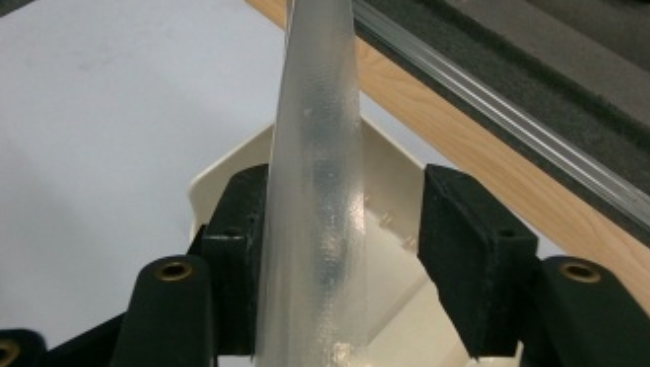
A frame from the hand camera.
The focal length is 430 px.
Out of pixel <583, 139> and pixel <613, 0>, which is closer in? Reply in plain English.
It's pixel <583, 139>.
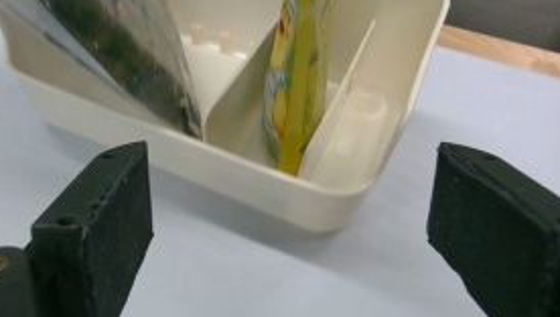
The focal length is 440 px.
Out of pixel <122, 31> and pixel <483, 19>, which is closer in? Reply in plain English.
It's pixel <122, 31>.
